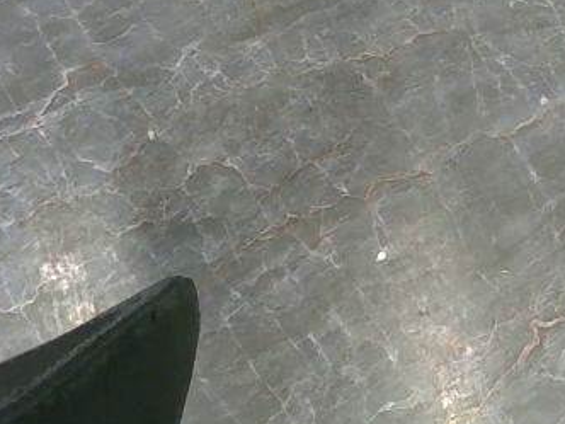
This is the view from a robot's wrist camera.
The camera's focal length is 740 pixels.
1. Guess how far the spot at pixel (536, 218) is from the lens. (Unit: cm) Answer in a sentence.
Measured from the camera, the spot at pixel (536, 218) is 32.5 cm away.
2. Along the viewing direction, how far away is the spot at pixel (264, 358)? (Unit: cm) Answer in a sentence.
The range from the camera to the spot at pixel (264, 358) is 30.9 cm.
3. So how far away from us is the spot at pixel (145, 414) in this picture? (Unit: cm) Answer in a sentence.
Along the camera's viewing axis, the spot at pixel (145, 414) is 12.5 cm out.
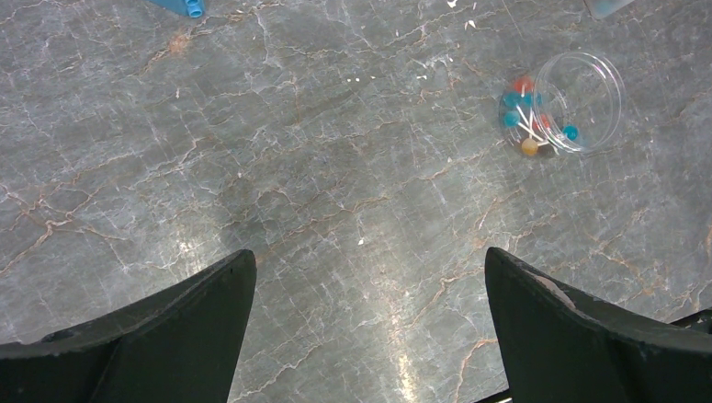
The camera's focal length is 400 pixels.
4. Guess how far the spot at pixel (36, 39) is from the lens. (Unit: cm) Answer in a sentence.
Measured from the camera, the spot at pixel (36, 39) is 27.2 cm away.
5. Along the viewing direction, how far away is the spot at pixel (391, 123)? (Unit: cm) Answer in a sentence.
The range from the camera to the spot at pixel (391, 123) is 33.2 cm.
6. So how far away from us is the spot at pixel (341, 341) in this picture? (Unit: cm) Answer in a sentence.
Along the camera's viewing axis, the spot at pixel (341, 341) is 31.1 cm out.
